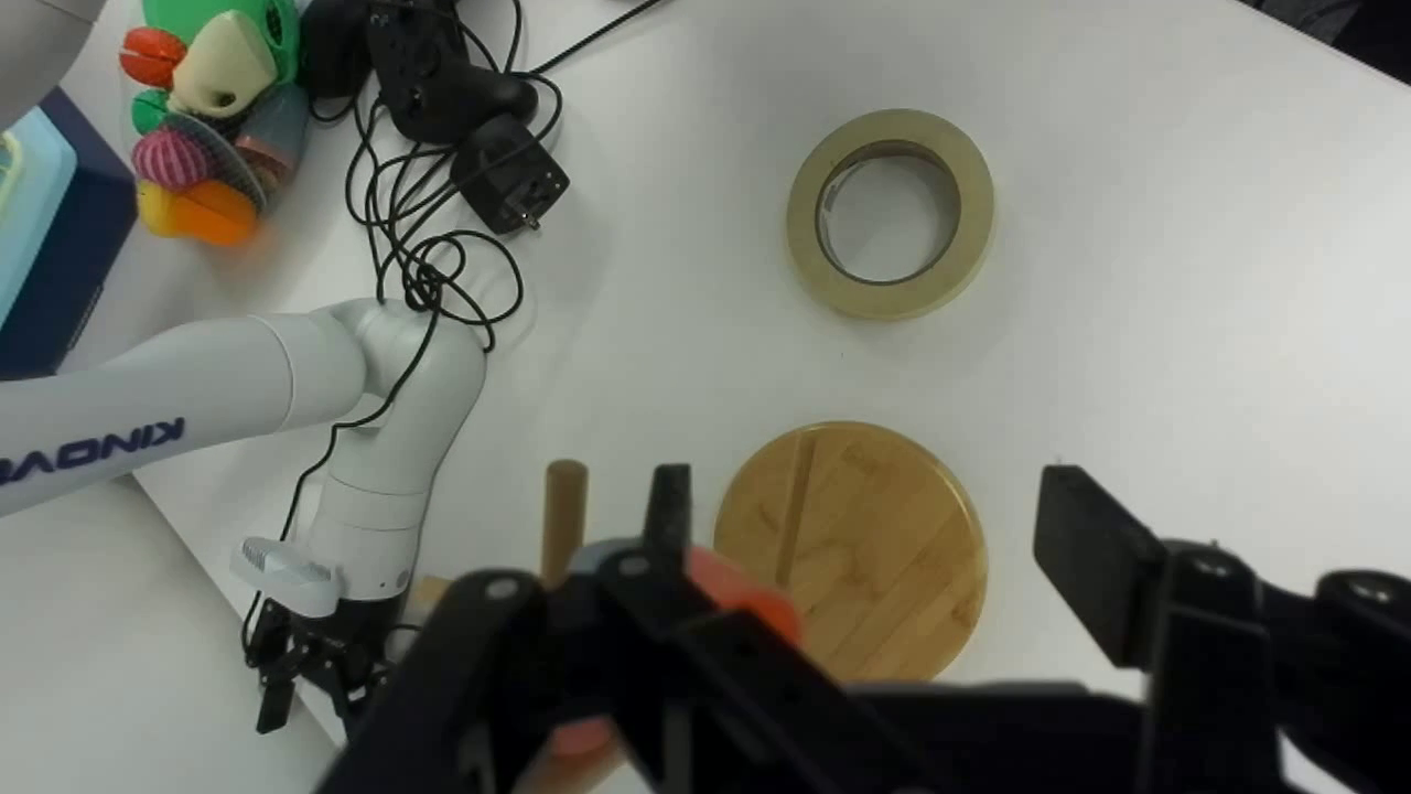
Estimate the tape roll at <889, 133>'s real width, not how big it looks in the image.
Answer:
I'd estimate 11.3 centimetres.
